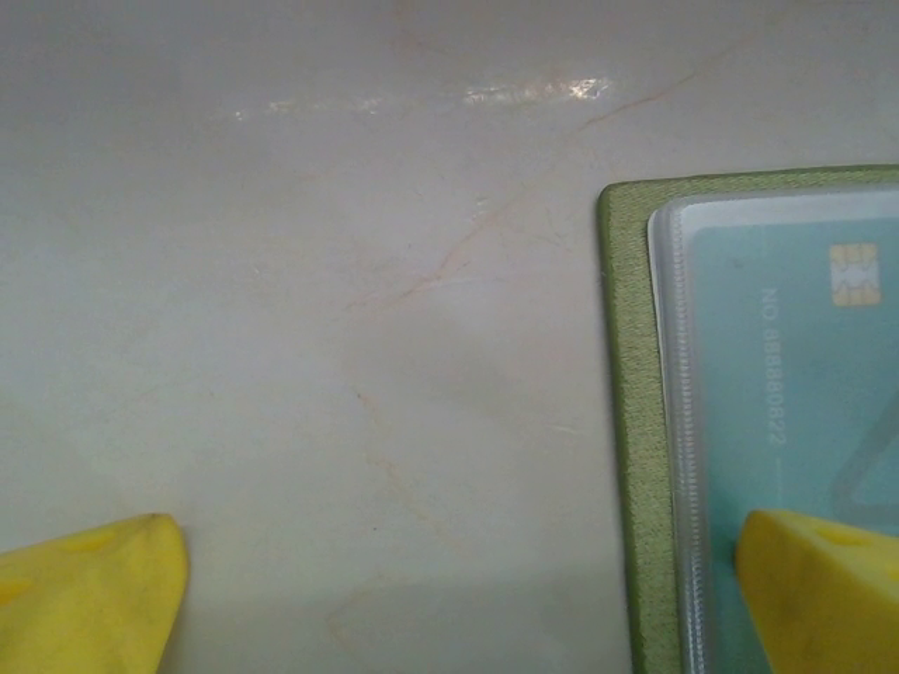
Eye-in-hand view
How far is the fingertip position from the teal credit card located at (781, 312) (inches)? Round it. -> The fingertips are 3 in from the teal credit card located at (781, 312).
